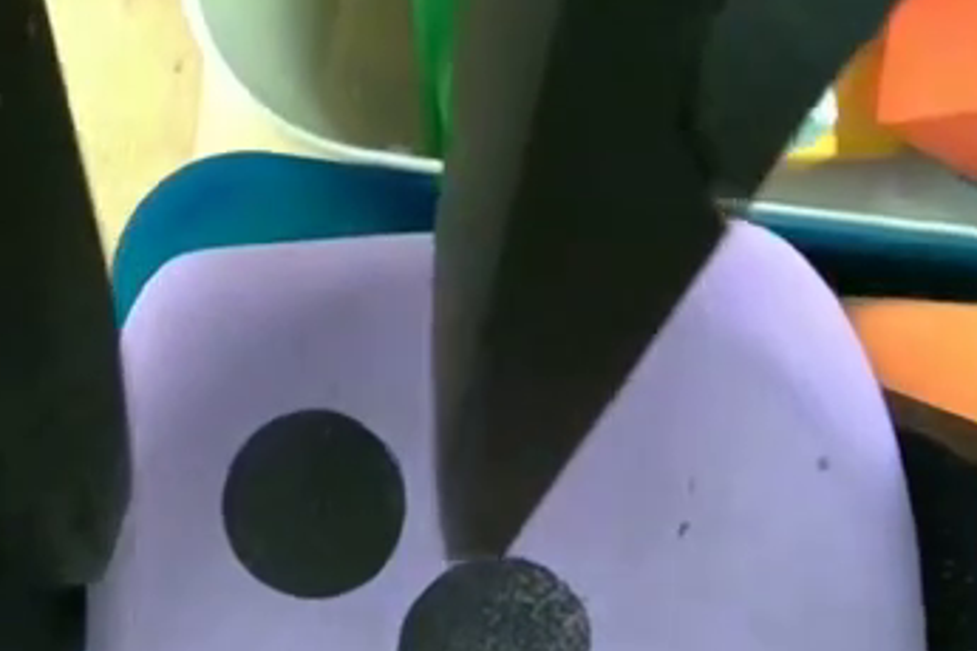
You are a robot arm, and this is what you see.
measured depth of the purple die seen at [672, 522]	7.7 centimeters
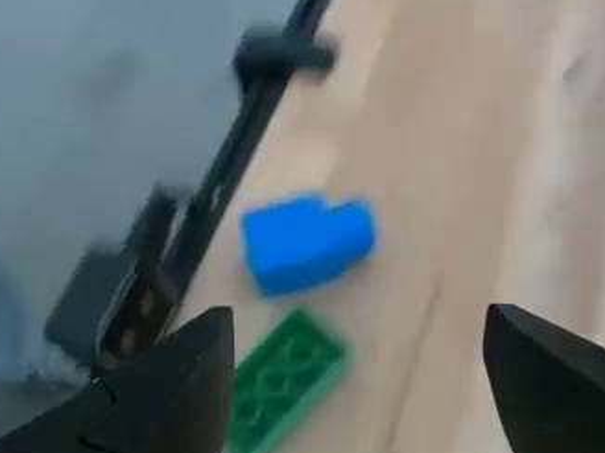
measured depth of the green brick seen at [283, 380]	24.0 centimeters
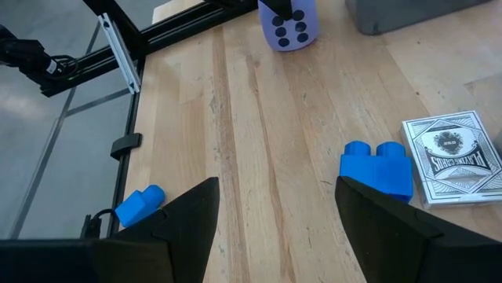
measured depth of the blue brick	24.4 centimeters
